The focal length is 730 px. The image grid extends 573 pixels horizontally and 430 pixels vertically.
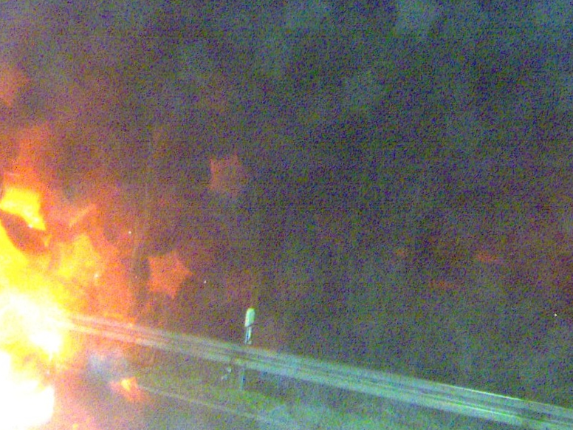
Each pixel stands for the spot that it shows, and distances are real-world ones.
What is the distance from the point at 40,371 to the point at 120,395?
4.22 meters

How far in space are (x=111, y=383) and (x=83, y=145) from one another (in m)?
8.61

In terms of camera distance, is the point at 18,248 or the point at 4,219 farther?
the point at 4,219

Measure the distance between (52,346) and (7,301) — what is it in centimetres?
50

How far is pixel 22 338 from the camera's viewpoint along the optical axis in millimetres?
4919

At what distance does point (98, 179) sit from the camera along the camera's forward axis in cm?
1682

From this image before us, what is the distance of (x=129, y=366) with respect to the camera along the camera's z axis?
1140cm

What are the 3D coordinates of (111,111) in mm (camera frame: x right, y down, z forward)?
(-3959, -2224, 16694)

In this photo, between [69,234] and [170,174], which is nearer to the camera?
[170,174]

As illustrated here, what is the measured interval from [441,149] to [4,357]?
32.0 feet

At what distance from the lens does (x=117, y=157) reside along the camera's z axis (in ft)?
65.1

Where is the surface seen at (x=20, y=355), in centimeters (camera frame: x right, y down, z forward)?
(-182, 92, 490)

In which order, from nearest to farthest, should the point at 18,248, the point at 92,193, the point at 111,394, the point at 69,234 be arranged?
the point at 111,394 → the point at 92,193 → the point at 18,248 → the point at 69,234

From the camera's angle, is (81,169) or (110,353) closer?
(110,353)

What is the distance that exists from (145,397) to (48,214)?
1145cm

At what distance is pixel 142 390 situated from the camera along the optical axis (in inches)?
388

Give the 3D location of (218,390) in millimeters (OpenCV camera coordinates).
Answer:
(-939, 2334, 9912)

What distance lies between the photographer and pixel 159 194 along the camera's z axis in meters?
18.1

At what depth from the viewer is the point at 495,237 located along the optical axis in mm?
14156

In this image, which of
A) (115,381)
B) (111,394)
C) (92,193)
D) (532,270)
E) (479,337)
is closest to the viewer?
(111,394)

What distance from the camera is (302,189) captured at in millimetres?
15578

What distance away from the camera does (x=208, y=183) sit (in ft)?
52.3

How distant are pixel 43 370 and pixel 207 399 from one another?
4764mm
